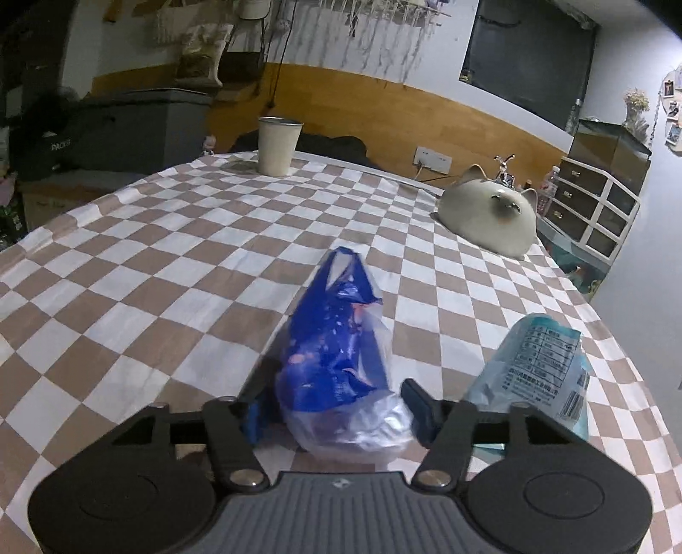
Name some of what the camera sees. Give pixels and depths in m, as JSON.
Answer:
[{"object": "blue plastic bag", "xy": [336, 353], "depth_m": 0.120}, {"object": "checkered tablecloth", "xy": [170, 264], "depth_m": 0.234}, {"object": "light blue wrapper", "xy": [541, 375], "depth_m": 0.151}, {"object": "grey bin", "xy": [141, 124], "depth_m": 0.947}, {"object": "white cup", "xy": [279, 144], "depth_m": 0.480}]

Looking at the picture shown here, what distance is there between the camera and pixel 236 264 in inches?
10.05

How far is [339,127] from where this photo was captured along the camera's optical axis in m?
1.235

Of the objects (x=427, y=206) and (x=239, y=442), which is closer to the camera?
(x=239, y=442)

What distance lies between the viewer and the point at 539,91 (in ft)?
3.305

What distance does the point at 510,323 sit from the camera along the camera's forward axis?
0.281 metres

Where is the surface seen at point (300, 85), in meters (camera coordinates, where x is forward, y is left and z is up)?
(1.142, 0.175, 0.991)

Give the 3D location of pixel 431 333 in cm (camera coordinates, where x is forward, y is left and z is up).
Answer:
(23.8, -7.0, -1.7)

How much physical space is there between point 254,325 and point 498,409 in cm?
15.7

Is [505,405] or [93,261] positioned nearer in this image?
[505,405]

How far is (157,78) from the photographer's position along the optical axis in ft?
3.664

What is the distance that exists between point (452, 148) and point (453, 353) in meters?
1.302

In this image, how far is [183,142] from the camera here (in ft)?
3.651

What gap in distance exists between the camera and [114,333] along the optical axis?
161 millimetres

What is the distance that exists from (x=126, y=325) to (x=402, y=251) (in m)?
0.287

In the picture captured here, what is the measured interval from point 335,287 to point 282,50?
1.488 meters

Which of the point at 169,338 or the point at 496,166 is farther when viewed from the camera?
the point at 496,166

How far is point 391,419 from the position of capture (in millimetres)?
112
